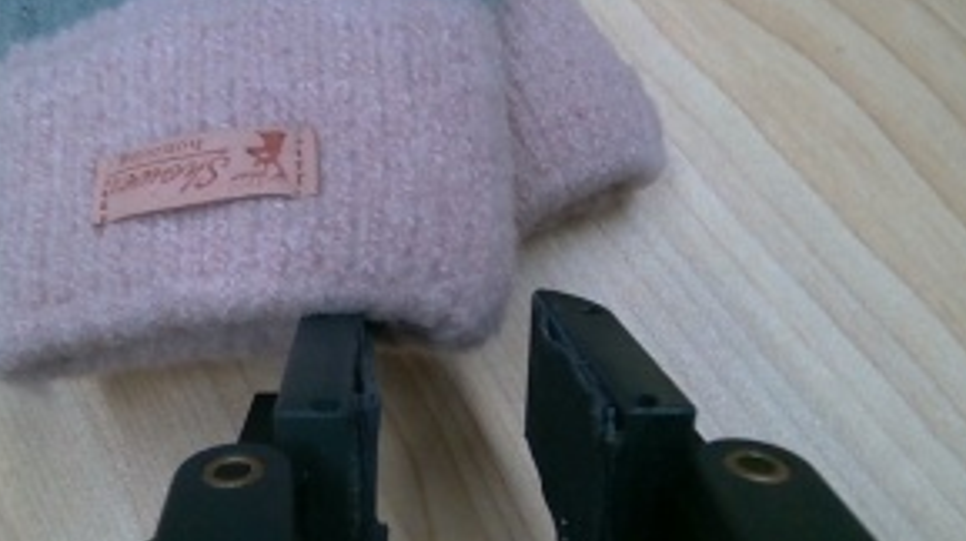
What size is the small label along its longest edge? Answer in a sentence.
I'd put the small label at 3.4 centimeters.
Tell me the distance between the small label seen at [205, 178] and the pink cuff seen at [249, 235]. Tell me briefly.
Around 1.1 centimeters.
